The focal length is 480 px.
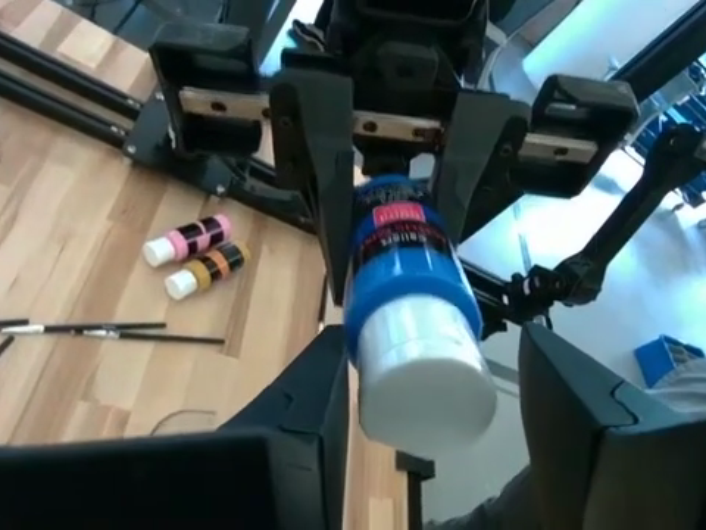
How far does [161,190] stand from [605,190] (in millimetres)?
4138

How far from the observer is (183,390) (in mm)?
482

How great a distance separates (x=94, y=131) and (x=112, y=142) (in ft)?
0.067

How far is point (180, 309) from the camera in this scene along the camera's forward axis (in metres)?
0.525

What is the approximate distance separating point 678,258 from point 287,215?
460.2 centimetres

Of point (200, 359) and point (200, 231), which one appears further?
point (200, 231)

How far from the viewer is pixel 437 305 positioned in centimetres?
9.7

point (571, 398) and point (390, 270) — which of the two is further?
point (390, 270)

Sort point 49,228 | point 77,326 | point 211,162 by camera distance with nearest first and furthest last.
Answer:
1. point 77,326
2. point 49,228
3. point 211,162

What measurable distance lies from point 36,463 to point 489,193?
0.191 meters

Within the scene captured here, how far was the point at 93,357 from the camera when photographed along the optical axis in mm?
455

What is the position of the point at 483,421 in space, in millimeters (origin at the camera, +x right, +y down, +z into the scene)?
(25, 30, 90)

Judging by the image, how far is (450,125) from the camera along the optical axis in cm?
16.9

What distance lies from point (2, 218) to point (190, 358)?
0.221 metres

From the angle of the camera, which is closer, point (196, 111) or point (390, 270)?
point (390, 270)

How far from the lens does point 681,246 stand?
4.342 metres

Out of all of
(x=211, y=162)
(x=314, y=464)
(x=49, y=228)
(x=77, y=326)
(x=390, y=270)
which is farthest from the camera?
(x=211, y=162)

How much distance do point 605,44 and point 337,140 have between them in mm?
4518

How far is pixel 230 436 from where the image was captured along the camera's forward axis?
0.041 m

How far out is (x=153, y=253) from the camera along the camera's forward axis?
52.0 cm

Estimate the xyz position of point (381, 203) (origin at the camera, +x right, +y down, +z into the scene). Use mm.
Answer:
(9, -19, 145)

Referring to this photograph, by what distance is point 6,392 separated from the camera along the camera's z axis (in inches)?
16.04

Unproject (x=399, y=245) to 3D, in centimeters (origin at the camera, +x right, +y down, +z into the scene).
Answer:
(1.1, -0.5, 11.6)
